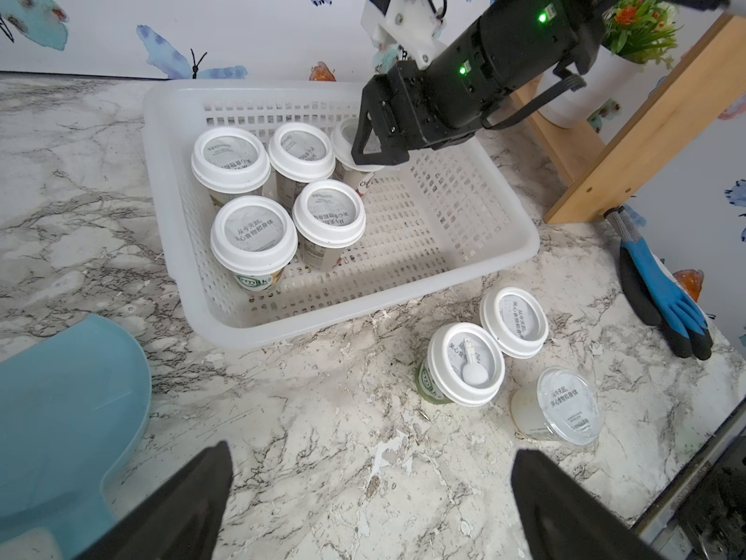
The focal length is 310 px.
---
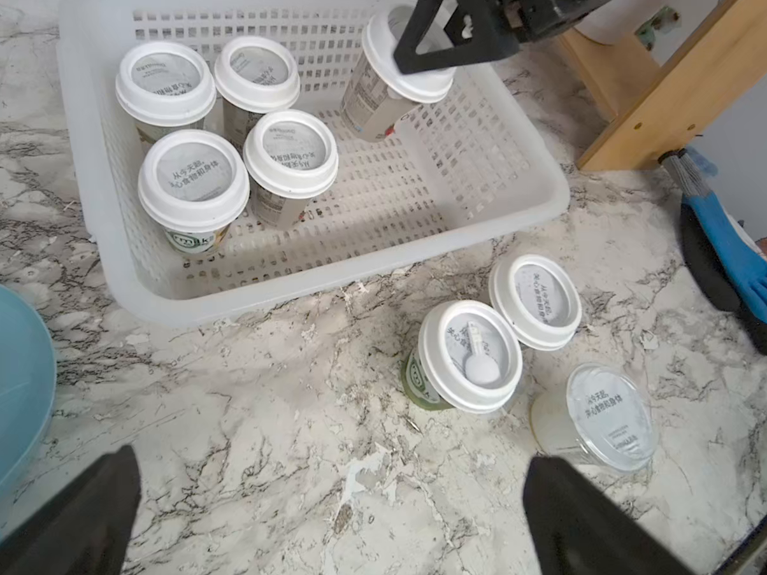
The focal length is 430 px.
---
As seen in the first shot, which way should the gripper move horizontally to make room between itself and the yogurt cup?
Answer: right
